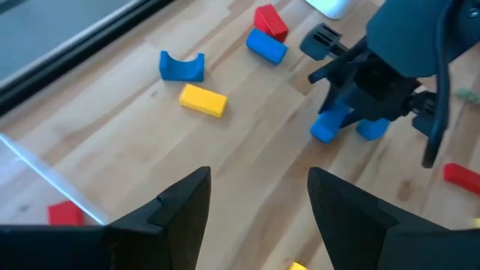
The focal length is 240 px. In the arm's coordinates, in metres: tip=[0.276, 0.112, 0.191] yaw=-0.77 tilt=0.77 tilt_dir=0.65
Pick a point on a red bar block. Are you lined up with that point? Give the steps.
Red bar block: pixel (459, 175)
Going straight down, the gripper lands at: (227, 219)
Gap right in the picture ≈ 0.343 m
Gap up in the picture ≈ 0.062 m
Picture right, in the arm's axes = (cos(yaw), sin(yaw)) = (cos(-0.77), sin(-0.77)) = (0.718, -0.696)
Picture up, in the arm's axes = (-sin(yaw), cos(yaw)) = (0.696, 0.718)
Move = gap right · picture right + gap up · picture up = 0.343 · (0.718, -0.696) + 0.062 · (0.696, 0.718) = (0.289, -0.194) m
Target = tip + move = (0.276, 0.112) + (0.289, -0.194) = (0.565, -0.082) m
Distance to move = √(0.289² + (-0.194)²) = 0.348 m
Lined up (within 0.02 m)? 0.348 ≥ 0.02, so no
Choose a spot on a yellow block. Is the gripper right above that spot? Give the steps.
Yellow block: pixel (199, 98)
Going straight down, the gripper lands at: (227, 219)
Gap right in the picture ≈ -0.044 m
Gap up in the picture ≈ 0.158 m
Picture right, in the arm's axes = (cos(yaw), sin(yaw)) = (cos(-0.77), sin(-0.77)) = (0.718, -0.696)
Picture up, in the arm's axes = (-sin(yaw), cos(yaw)) = (0.696, 0.718)
Move = gap right · picture right + gap up · picture up = -0.044 · (0.718, -0.696) + 0.158 · (0.696, 0.718) = (0.078, 0.144) m
Target = tip + move = (0.276, 0.112) + (0.078, 0.144) = (0.354, 0.256) m
Distance to move = √(0.078² + 0.144²) = 0.164 m
Lined up (within 0.02 m)? 0.164 ≥ 0.02, so no
